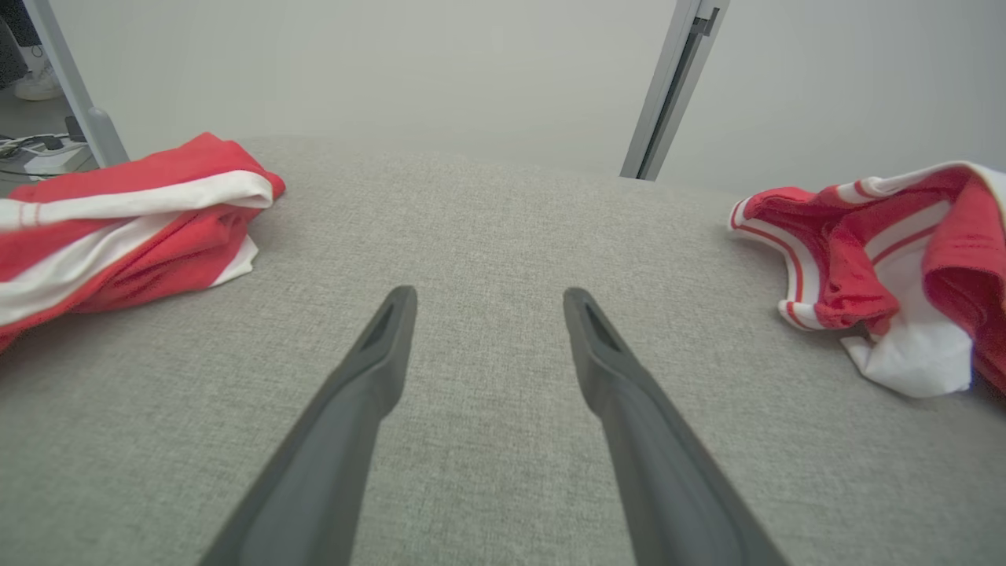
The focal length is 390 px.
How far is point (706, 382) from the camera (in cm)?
18.1
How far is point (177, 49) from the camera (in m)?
0.620
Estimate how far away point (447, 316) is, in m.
0.199
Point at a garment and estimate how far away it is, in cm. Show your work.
Pixel: (889, 242)
Edge pixels: (865, 179), (881, 384)
Span in the image = sqrt((881 - 865)^2 + (384 - 179)^2) = 206 px
Actual span ≈ 10.4 cm
Distance = focal length * actual span / span in the image = 390 * 10.4 / 206 = 19.7 cm
